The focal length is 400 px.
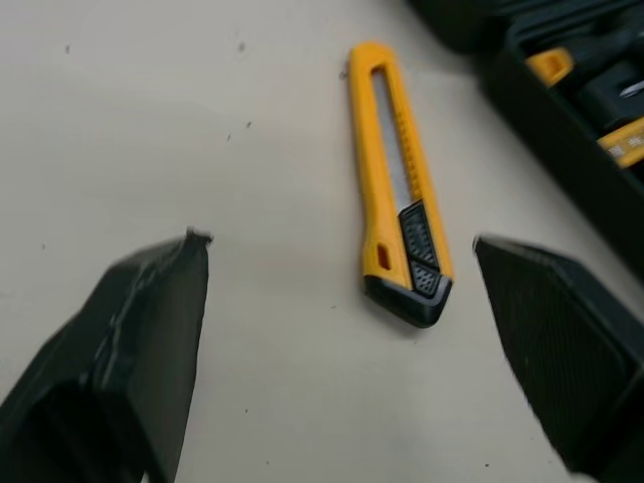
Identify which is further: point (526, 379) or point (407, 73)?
point (407, 73)

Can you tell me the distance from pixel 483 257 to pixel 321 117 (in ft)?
0.36

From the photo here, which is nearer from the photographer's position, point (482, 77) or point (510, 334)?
point (510, 334)

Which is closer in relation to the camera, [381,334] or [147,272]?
[147,272]

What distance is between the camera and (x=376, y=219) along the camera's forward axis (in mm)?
157

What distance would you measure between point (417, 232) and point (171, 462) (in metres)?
0.12

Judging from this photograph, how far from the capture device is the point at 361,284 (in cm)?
14.7

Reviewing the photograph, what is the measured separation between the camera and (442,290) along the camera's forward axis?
0.474 ft

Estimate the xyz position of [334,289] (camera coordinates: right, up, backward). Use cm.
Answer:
(0.5, -1.8, -14.5)

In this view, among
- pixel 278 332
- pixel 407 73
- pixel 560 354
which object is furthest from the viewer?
pixel 407 73

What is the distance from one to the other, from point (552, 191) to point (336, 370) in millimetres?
136

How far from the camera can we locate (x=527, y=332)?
7.7cm

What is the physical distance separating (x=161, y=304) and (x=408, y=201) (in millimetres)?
119

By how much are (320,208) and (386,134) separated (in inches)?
1.97

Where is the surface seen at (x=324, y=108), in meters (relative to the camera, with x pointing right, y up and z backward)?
(0.001, 0.061, -0.182)

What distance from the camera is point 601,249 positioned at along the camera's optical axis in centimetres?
17.7

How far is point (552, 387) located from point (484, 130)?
0.15 metres

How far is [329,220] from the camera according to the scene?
15.6 centimetres

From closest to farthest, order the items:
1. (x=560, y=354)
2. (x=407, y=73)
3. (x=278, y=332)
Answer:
(x=560, y=354)
(x=278, y=332)
(x=407, y=73)

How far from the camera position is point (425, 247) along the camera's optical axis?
0.15 metres

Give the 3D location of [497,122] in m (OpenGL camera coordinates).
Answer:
(0.089, 0.060, -0.199)

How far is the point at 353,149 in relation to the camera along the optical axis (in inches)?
6.81

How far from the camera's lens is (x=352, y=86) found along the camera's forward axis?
18.9 centimetres
